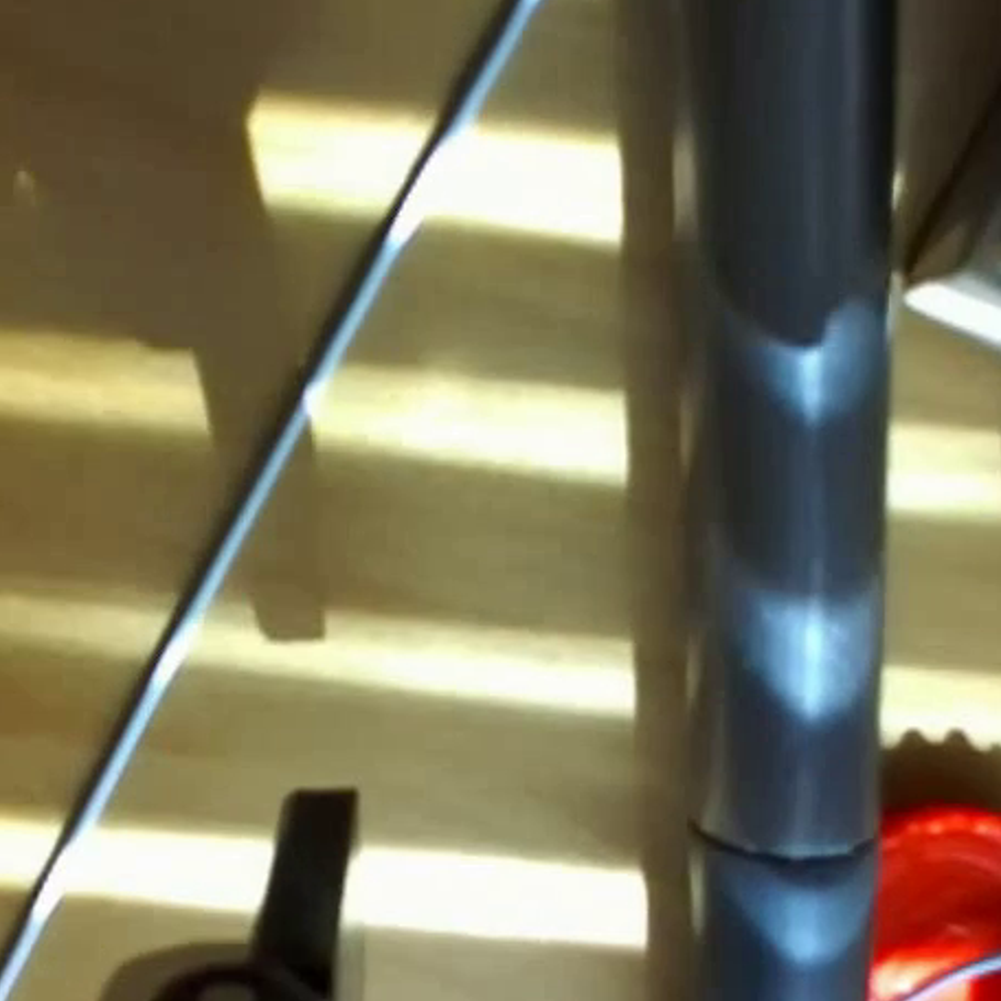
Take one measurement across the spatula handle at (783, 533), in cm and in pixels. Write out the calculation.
True span ~ 1.7 cm
Edges: (699, 533), (883, 533)
Span in the image = 883 - 699 = 184 px
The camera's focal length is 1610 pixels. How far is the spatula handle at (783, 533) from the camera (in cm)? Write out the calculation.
Distance = focal length * true span / span in the image = 1610 * 1.7 / 184 = 14.9 cm
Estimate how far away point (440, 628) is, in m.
0.178
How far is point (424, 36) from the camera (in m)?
0.164
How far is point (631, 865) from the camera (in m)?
0.184
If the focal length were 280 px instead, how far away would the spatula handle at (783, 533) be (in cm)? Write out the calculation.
Distance = focal length * true span / span in the image = 280 * 1.7 / 184 = 2.6 cm
